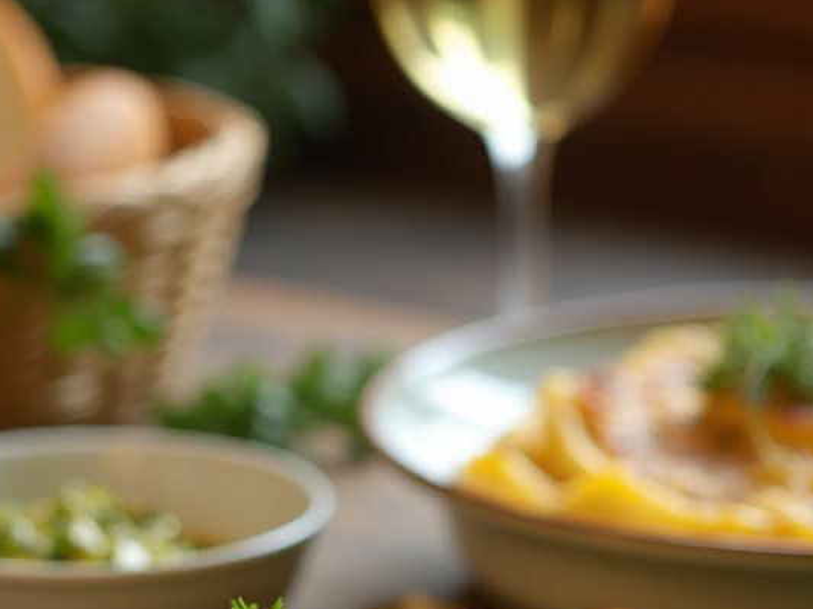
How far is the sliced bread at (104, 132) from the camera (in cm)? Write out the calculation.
Endpoints: (18, 168), (170, 127)
Real size ≈ 4.8 cm
Size in pixels = √((170 − 18)² + (168 − 127)²) = 157 px
Focal length ≈ 3680 px
Depth = focal length × real size ÷ size in pixels = 3680 × 4.8 ÷ 157 = 112.5 cm
